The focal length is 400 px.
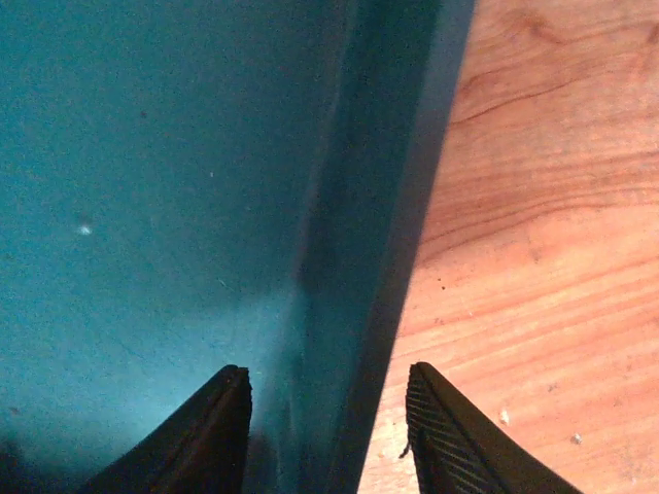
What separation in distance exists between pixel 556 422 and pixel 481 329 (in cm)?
4.4

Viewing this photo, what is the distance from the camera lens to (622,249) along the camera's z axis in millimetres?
135

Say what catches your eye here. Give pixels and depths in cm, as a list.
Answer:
- teal bin (155, 154): 12.0 cm

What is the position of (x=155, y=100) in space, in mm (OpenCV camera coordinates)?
(-51, -43, 118)

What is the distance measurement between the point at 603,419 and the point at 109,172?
0.18 m

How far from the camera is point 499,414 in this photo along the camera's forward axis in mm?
137

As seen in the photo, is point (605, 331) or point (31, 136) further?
point (605, 331)

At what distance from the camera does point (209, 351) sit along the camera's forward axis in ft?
0.41

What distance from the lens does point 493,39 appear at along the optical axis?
127mm

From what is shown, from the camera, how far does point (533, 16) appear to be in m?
0.13

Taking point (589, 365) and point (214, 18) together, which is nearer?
point (214, 18)

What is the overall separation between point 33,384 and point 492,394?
0.15m

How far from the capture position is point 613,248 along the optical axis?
0.443 feet

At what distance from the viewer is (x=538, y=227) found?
13.3 cm

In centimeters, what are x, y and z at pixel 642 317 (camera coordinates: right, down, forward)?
(11.0, 2.5, 13.8)

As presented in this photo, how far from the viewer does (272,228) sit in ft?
0.41

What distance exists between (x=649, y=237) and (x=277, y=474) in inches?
5.86
